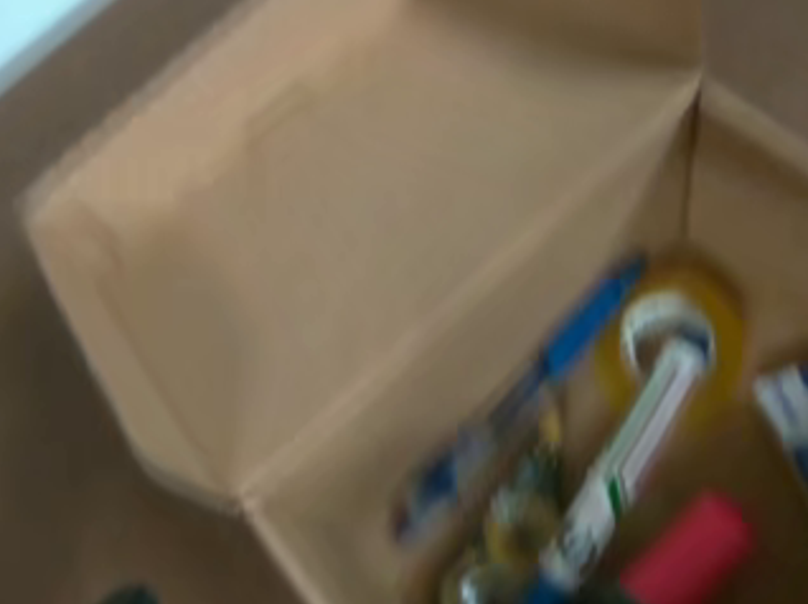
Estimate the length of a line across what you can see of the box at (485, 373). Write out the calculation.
True size ≈ 19.1 cm
Edge pixels: (279, 562), (763, 120)
Apparent size = √((763 - 279)² + (562 - 120)²) = 655 px
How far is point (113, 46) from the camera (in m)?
0.47
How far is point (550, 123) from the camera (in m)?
0.27
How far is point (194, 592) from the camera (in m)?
0.34
